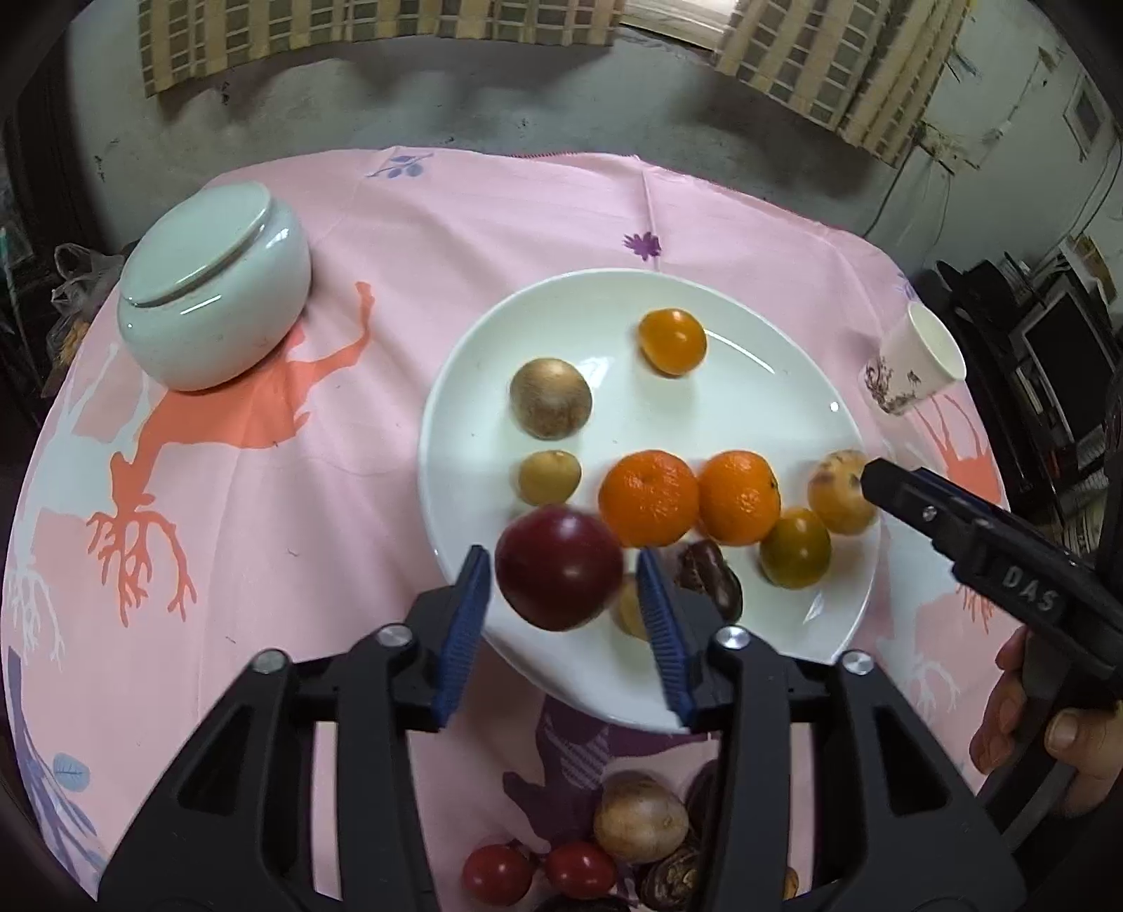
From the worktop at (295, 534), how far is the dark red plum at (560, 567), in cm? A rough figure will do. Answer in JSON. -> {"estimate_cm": 14}
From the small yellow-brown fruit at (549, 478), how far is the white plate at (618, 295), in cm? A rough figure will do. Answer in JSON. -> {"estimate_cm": 13}
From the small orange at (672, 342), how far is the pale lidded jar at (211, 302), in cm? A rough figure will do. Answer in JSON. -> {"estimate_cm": 25}
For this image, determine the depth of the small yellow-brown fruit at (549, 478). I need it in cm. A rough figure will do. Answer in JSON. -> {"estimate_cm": 19}
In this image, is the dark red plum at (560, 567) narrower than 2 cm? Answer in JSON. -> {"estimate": false}
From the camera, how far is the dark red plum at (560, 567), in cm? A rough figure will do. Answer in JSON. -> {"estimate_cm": 10}
